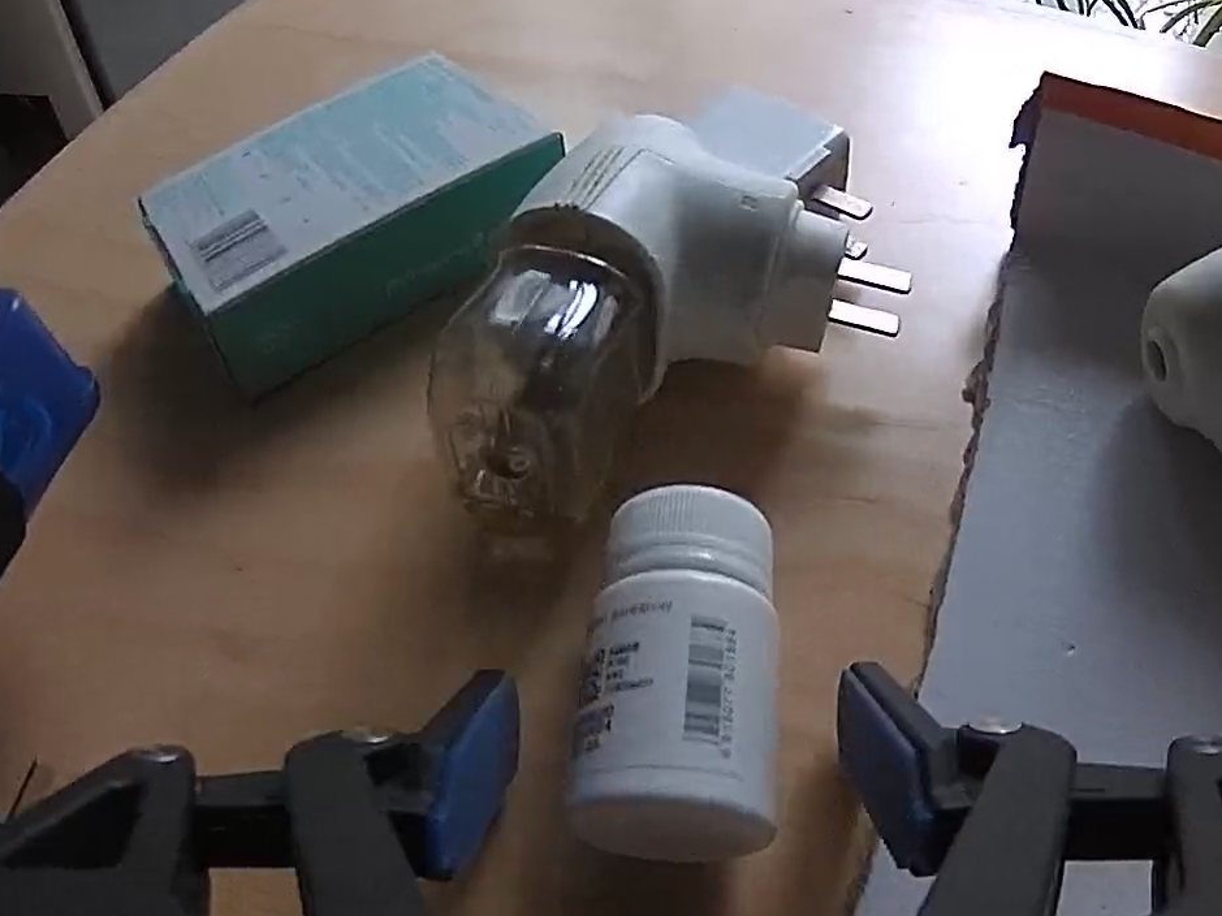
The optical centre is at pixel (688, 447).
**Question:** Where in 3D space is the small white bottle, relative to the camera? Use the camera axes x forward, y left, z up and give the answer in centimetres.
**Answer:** (12.7, -0.1, -2.9)

